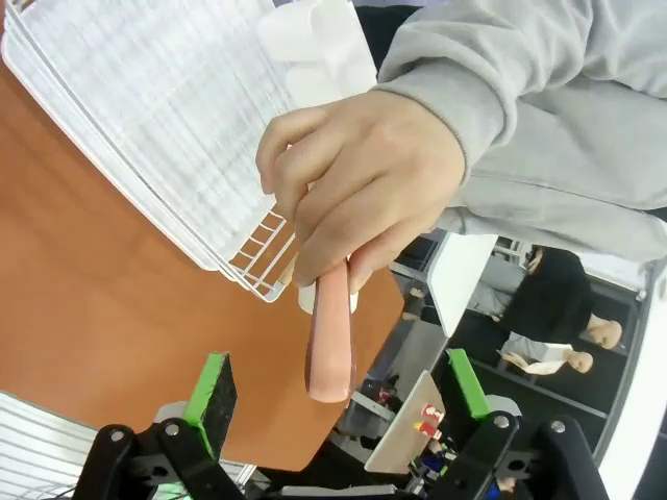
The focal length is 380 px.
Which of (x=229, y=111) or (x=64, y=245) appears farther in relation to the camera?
(x=229, y=111)

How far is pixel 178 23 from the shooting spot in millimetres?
361

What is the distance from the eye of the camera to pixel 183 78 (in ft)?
1.300

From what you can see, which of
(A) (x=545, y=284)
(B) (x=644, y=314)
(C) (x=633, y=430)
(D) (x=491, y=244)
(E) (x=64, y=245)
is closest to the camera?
(E) (x=64, y=245)

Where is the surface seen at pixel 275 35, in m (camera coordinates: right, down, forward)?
(-0.066, -0.259, 0.390)

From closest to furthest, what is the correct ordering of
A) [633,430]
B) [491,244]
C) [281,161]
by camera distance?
[281,161]
[491,244]
[633,430]

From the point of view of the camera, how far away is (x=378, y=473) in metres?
1.880

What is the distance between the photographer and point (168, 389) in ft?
1.681

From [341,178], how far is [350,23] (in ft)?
0.975

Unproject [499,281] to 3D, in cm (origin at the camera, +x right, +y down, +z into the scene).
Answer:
(108.8, 16.5, 228.7)

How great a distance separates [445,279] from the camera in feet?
4.028

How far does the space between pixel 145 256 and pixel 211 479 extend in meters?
0.413

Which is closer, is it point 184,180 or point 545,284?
point 184,180

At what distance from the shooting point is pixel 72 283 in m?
0.359

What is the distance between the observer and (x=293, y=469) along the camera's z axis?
0.896 metres

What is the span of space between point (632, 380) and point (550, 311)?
8.937 ft

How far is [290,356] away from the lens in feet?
2.425

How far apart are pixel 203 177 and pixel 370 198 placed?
0.334 metres

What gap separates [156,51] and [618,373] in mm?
5180

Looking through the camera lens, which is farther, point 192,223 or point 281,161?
point 192,223

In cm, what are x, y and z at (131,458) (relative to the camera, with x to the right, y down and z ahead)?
(-5.6, 5.7, 8.5)

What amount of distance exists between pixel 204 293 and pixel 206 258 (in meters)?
0.052

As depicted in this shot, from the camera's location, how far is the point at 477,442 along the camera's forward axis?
89 mm
